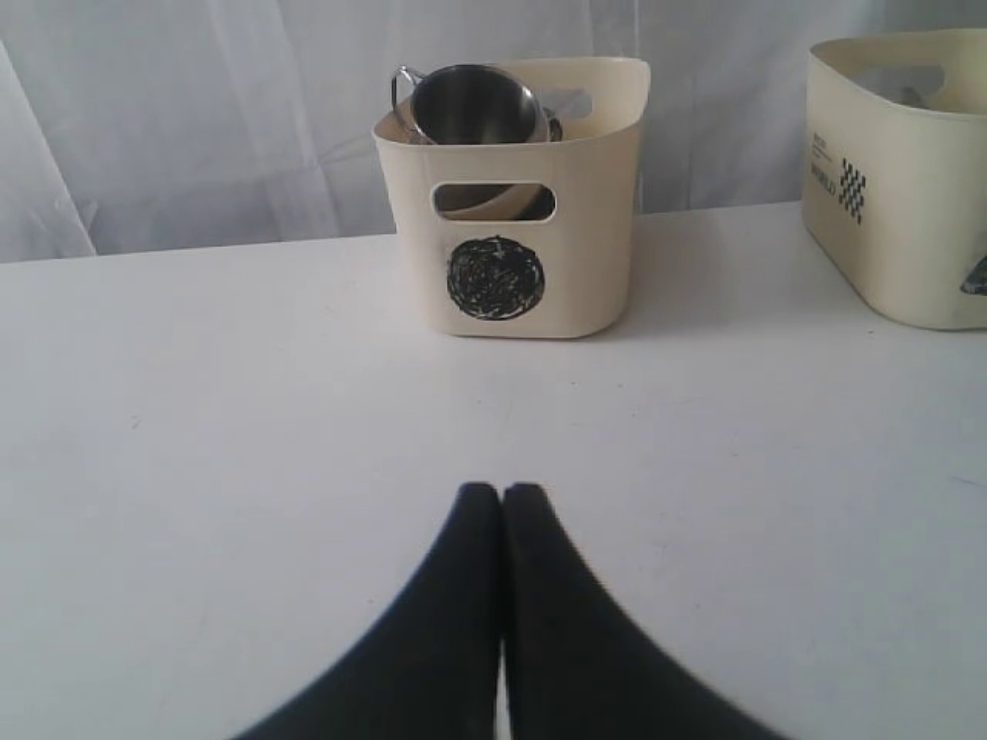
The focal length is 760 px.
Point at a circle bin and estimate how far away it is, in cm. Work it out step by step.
Pixel: (546, 278)
Opposite edges: (389, 197), (633, 197)
Apparent span = 633 - 389 = 244 px
True span ≈ 15.7 cm
Depth = focal length * true span / apparent span = 760 * 15.7 / 244 = 48.9 cm
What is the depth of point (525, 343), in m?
0.530
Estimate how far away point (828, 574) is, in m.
0.333
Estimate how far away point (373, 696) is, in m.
0.065
